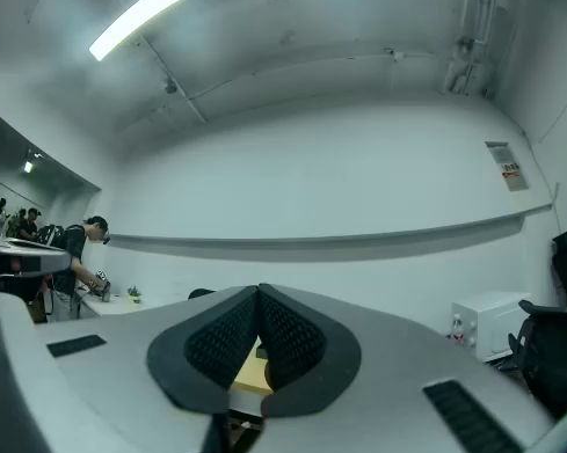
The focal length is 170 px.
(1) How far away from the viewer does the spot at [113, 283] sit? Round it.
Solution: around 164 cm
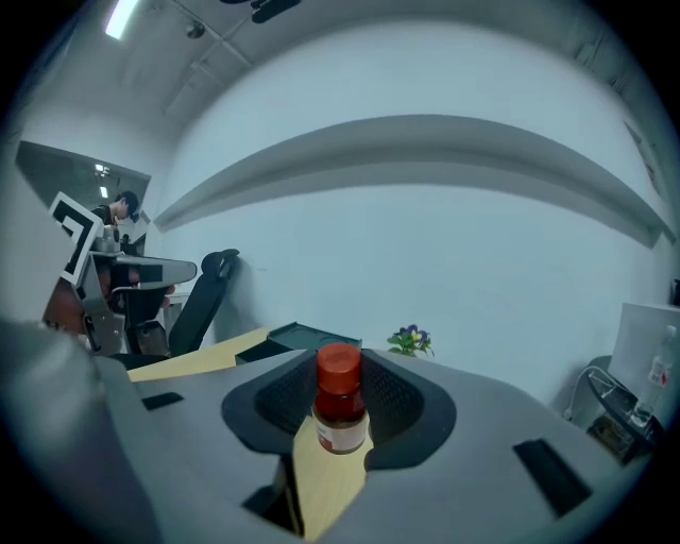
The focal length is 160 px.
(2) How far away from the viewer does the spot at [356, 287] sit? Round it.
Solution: around 55 cm
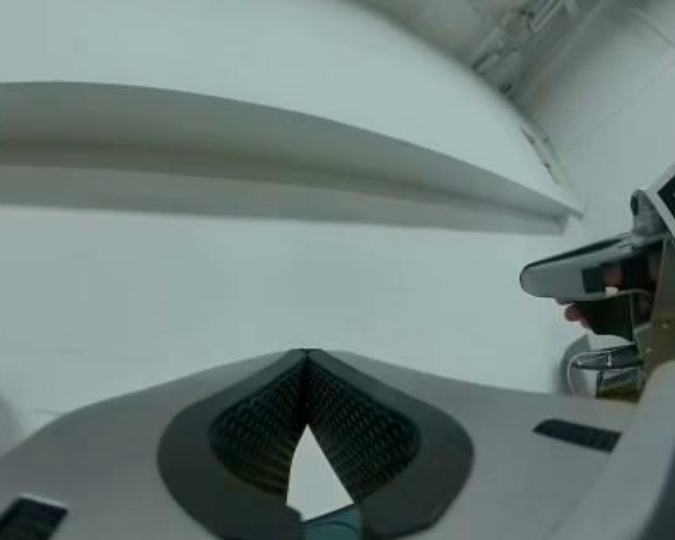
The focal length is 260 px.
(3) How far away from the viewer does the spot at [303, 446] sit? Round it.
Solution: around 42 cm
